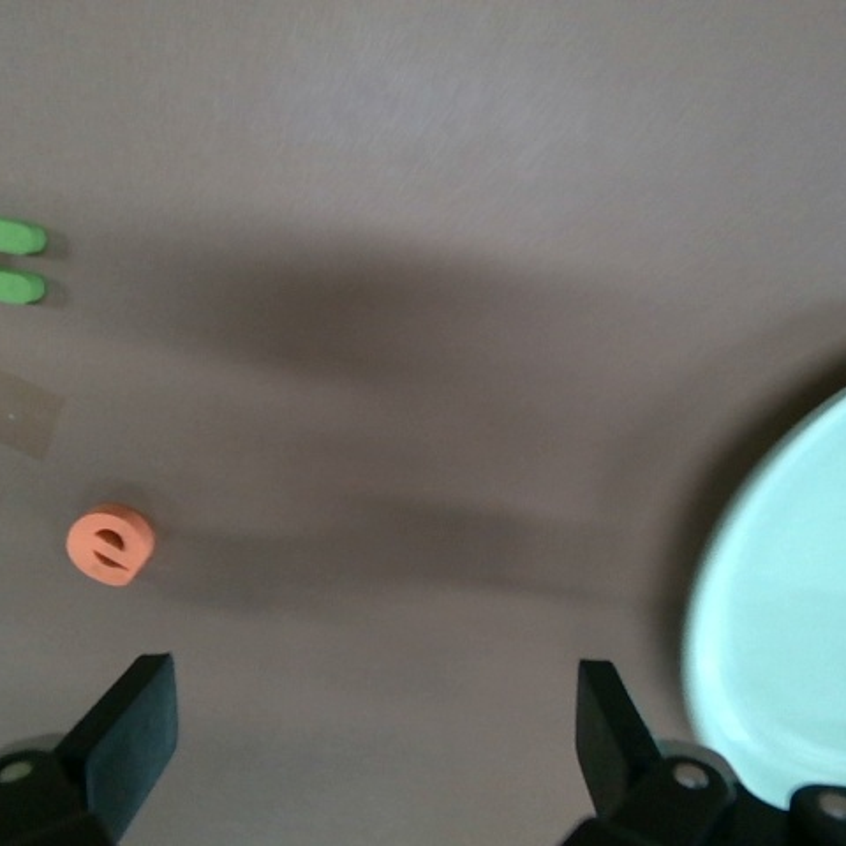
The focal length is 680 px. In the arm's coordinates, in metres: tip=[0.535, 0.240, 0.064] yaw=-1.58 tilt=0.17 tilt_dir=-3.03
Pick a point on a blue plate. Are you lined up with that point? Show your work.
Blue plate: pixel (836, 626)
Going straight down, the gripper lands at: (388, 541)
Gap right in the picture ≈ 0.159 m
Gap up in the picture ≈ -0.035 m
Picture right, in the arm's axes = (cos(yaw), sin(yaw)) = (cos(-1.58), sin(-1.58)) = (-0.009, -1.000)
Picture up, in the arm's axes = (-sin(yaw), cos(yaw)) = (1.000, -0.009)
Move = gap right × picture right + gap up × picture up = 0.159 × (-0.009, -1.000) + (-0.035) × (1.000, -0.009) = (-0.036, -0.159) m
Goal = tip + move = (0.535, 0.240) + (-0.036, -0.159) = (0.499, 0.081) m
Length of the move = √((-0.036)² + (-0.159)²) = 0.163 m
Lined up (within 0.02 m)? 0.163 ≥ 0.02, so no
